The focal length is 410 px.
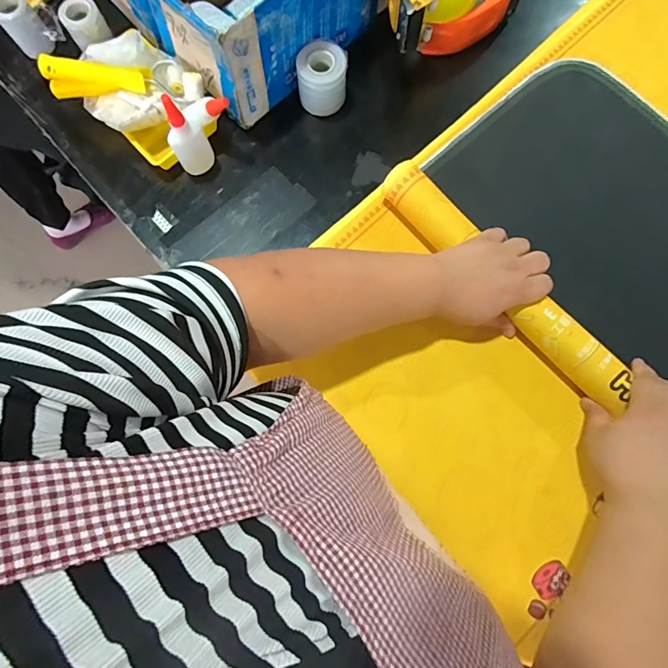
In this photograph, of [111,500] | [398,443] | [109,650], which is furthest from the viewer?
[398,443]

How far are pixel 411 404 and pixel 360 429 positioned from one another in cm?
6.3

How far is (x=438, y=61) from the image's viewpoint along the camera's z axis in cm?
65.0

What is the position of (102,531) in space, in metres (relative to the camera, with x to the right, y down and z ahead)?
(-0.083, 0.071, 0.147)

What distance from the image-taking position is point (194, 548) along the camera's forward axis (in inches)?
6.47

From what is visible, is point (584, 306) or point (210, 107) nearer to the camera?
point (210, 107)

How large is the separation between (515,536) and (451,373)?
0.18 meters

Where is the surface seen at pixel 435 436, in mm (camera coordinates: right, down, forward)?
(110, 112, 446)

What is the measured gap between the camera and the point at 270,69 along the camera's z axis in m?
0.54

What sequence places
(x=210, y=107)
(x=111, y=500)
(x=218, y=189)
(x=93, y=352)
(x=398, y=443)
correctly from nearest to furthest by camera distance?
(x=111, y=500) < (x=93, y=352) < (x=398, y=443) < (x=210, y=107) < (x=218, y=189)

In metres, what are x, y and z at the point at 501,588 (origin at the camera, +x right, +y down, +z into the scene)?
(0.170, 0.258, 0.416)

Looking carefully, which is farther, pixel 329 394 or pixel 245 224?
pixel 245 224

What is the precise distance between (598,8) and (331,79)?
374mm

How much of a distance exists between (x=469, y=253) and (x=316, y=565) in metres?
0.32

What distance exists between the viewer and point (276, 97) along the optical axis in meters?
0.59

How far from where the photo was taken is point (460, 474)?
17.24 inches

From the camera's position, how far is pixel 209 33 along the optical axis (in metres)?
0.46

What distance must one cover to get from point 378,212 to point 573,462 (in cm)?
35.7

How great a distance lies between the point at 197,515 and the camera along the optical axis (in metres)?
0.17

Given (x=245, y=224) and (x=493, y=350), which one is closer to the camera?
(x=493, y=350)

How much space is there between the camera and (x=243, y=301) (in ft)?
1.02

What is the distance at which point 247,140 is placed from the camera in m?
0.60

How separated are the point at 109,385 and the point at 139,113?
48.6 centimetres
